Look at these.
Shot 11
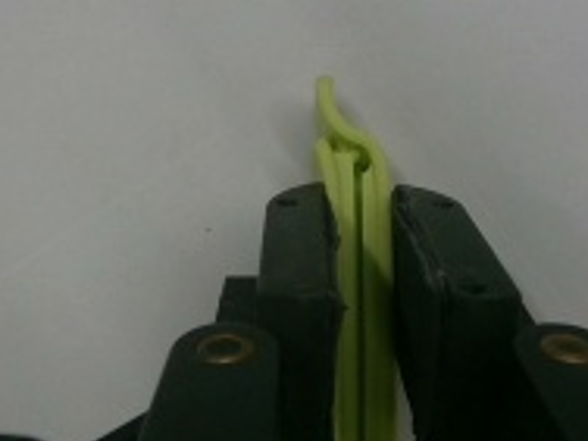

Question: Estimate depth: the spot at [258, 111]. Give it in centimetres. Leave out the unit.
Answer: 12.2

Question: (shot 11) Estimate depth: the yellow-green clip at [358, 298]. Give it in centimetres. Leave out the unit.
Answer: 9.1

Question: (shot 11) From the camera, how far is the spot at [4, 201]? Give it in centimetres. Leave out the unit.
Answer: 11.8

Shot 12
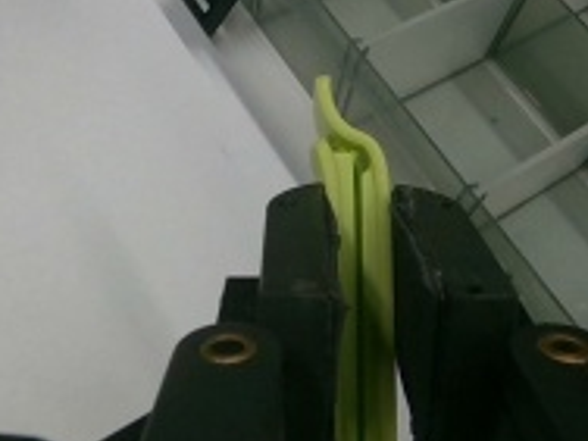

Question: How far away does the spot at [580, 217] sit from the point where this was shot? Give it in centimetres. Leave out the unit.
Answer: 20.5

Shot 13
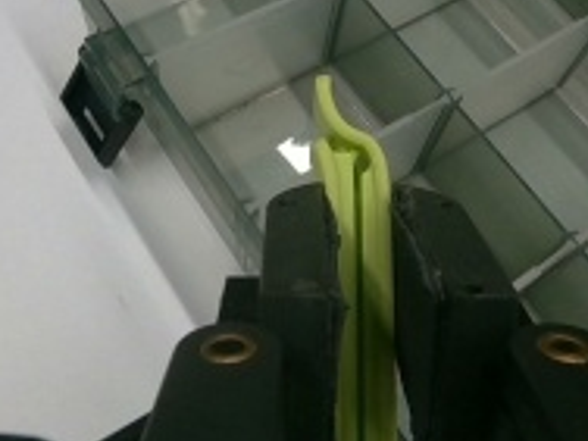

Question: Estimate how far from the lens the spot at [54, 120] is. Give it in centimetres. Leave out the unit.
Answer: 21.0

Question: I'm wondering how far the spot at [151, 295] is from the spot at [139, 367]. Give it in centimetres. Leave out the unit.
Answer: 2.0

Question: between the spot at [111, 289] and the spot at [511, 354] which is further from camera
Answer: spot at [111, 289]

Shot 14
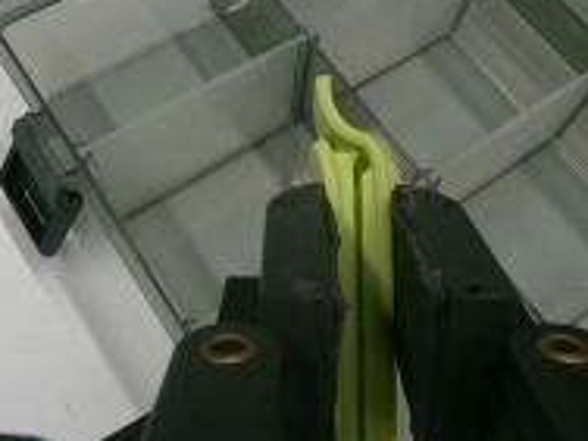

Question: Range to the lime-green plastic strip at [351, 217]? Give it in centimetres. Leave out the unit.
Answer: 9.2

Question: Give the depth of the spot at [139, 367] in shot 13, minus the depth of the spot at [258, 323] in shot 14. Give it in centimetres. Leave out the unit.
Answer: 10.7

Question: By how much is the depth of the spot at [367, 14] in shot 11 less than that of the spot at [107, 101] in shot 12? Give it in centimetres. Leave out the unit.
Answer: 8.1

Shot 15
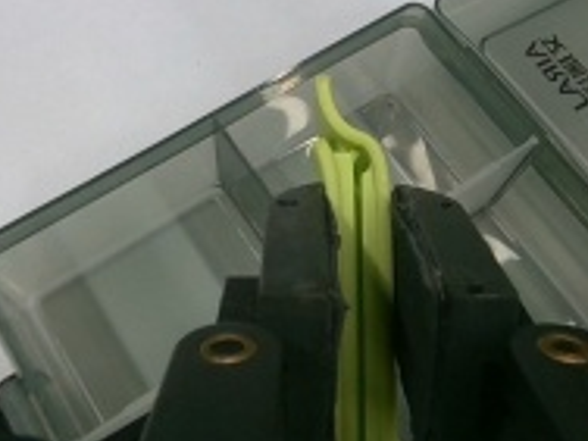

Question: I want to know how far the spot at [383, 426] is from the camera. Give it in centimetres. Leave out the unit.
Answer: 8.6

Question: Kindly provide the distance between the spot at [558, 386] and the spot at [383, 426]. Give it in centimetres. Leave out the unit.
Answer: 2.8

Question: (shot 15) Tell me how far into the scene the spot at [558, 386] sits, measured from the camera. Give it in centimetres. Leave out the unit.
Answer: 6.4

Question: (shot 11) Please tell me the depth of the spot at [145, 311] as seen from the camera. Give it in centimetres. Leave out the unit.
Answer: 11.3

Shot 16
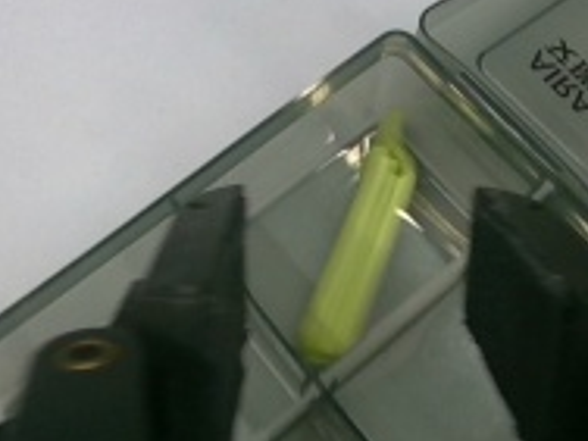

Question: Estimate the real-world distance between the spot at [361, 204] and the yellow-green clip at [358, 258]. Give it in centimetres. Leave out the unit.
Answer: 1.4

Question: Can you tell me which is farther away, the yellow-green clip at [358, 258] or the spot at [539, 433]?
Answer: yellow-green clip at [358, 258]

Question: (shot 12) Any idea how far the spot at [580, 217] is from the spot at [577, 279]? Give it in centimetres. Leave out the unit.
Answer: 2.1

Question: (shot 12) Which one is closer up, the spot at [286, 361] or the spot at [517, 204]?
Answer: spot at [286, 361]

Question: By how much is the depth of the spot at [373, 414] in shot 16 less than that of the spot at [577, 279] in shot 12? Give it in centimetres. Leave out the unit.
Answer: 3.4

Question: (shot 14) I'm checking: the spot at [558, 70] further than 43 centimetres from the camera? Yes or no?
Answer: no

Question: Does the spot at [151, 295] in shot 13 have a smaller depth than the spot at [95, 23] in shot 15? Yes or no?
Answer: yes

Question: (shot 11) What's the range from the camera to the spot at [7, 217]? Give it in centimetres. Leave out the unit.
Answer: 11.8

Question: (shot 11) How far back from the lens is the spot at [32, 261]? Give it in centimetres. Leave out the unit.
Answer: 11.6

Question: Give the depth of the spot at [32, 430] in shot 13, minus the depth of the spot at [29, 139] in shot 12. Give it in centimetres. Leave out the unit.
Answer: -2.7

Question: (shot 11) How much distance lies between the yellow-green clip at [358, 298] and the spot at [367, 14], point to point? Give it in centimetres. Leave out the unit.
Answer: 6.1

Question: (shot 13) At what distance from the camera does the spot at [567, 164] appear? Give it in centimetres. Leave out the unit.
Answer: 21.8

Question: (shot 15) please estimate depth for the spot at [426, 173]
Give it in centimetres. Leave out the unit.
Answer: 20.3

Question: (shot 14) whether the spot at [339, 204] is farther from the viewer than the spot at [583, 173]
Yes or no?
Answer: no

